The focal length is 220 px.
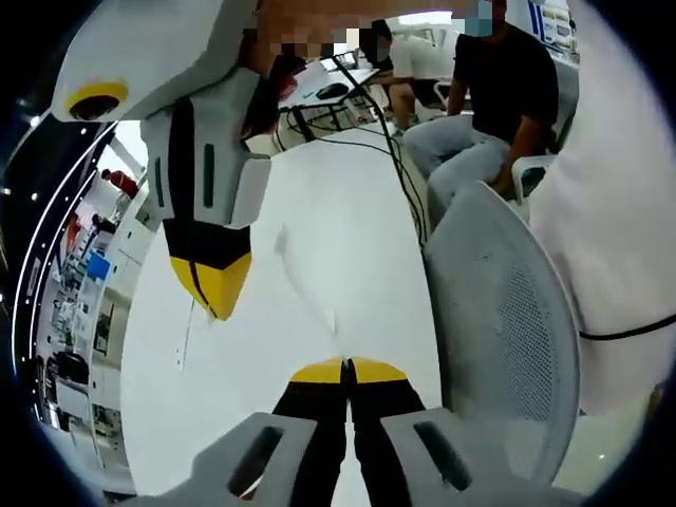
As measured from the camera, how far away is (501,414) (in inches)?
6.46

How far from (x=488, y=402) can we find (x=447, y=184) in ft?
2.324

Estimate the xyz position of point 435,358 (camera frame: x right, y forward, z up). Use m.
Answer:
(0.132, 0.277, -0.151)

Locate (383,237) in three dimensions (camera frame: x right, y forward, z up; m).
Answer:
(0.075, 0.411, 0.031)

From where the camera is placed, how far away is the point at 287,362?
346 mm

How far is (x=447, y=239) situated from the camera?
306 millimetres

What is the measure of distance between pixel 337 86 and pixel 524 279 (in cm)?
65.7

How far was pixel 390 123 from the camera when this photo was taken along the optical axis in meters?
1.939

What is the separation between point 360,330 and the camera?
0.339 m

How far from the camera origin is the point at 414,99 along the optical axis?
1396 mm

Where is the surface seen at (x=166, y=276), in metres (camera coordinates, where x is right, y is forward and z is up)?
(-0.653, 0.630, -0.082)

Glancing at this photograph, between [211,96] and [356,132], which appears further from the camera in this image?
[356,132]

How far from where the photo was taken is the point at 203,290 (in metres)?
0.107

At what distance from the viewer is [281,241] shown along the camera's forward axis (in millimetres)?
496

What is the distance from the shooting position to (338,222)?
46.7cm

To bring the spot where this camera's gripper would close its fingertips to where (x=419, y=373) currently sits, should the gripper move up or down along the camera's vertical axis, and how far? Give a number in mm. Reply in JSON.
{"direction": "down", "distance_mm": 121}

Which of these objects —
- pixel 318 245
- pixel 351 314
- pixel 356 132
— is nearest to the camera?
pixel 351 314

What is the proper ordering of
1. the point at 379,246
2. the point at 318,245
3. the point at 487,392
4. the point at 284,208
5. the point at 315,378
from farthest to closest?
1. the point at 284,208
2. the point at 318,245
3. the point at 379,246
4. the point at 487,392
5. the point at 315,378

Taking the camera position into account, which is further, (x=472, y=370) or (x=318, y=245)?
(x=318, y=245)

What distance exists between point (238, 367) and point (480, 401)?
0.425 m

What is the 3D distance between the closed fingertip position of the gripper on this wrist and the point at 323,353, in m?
0.242

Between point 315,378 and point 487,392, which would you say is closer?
point 315,378

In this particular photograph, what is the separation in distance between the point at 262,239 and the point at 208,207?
46.3 cm

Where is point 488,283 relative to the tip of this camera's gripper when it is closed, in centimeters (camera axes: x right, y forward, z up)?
(17.8, 10.4, 1.4)

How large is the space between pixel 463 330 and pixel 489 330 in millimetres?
50

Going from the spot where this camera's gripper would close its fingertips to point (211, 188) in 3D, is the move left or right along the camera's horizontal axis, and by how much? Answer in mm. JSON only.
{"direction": "left", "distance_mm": 54}

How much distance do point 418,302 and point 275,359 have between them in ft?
0.875
